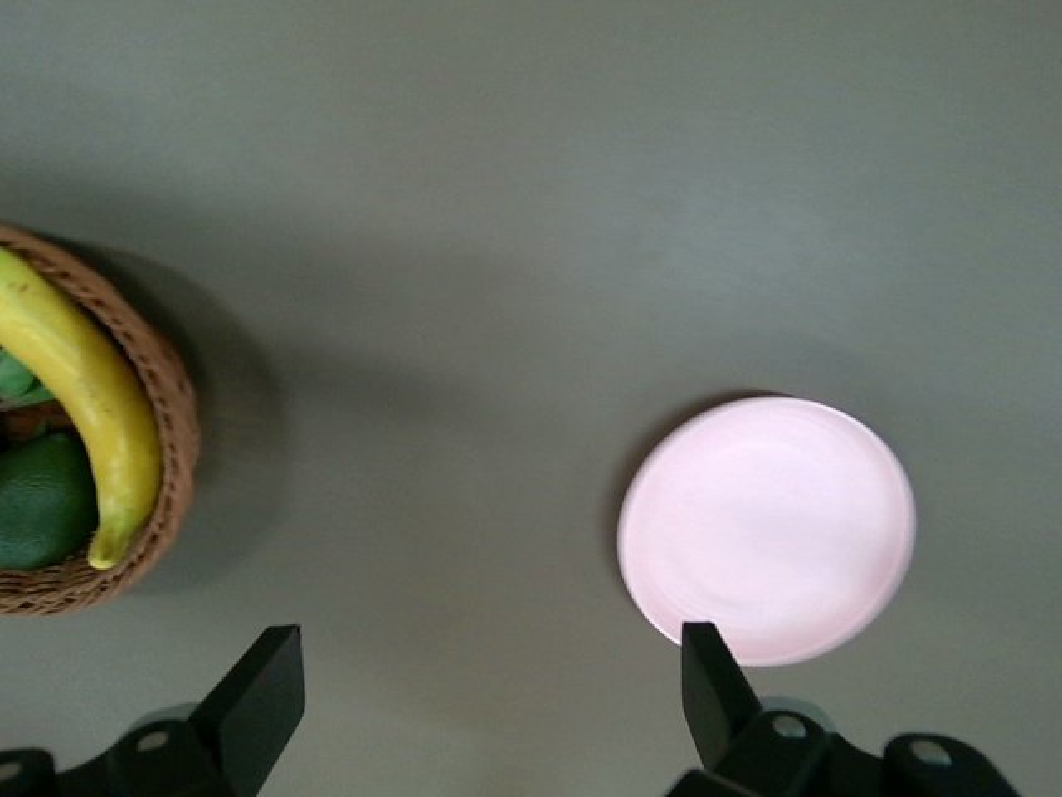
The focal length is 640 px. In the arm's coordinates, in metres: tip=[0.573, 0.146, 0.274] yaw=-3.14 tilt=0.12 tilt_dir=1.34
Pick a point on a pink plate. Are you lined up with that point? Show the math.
Pink plate: pixel (769, 515)
Spot straight below the gripper: (525, 396)
Offset right in the image ≈ 0.168 m
Offset up in the image ≈ -0.084 m
Image right, in the arm's axes = (cos(yaw), sin(yaw)) = (cos(-3.14), sin(-3.14)) = (-1.000, -0.002)
Image up, in the arm's axes = (-sin(yaw), cos(yaw)) = (0.002, -1.000)
Move = offset right * image right + offset up * image up = 0.168 * (-1.000, -0.002) + (-0.084) * (0.002, -1.000) = (-0.168, 0.084) m
Goal = tip + move = (0.573, 0.146) + (-0.168, 0.084) = (0.405, 0.230) m
Distance to move = sqrt((-0.168)^2 + 0.084^2) = 0.188 m
Lined up (within 0.02 m)? 0.188 >= 0.02, so no
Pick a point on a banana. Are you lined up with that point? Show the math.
Banana: pixel (45, 331)
Spot straight below the gripper: (525, 396)
Offset right in the image ≈ -0.259 m
Offset up in the image ≈ 0.055 m
Image right, in the arm's axes = (cos(yaw), sin(yaw)) = (cos(-3.14), sin(-3.14)) = (-1.000, -0.002)
Image up, in the arm's axes = (-sin(yaw), cos(yaw)) = (0.002, -1.000)
Move = offset right * image right + offset up * image up = -0.259 * (-1.000, -0.002) + 0.055 * (0.002, -1.000) = (0.259, -0.054) m
Goal = tip + move = (0.573, 0.146) + (0.259, -0.054) = (0.832, 0.092) m
Distance to move = sqrt(0.259^2 + (-0.054)^2) = 0.265 m
Lined up (within 0.02 m)? 0.265 >= 0.02, so no
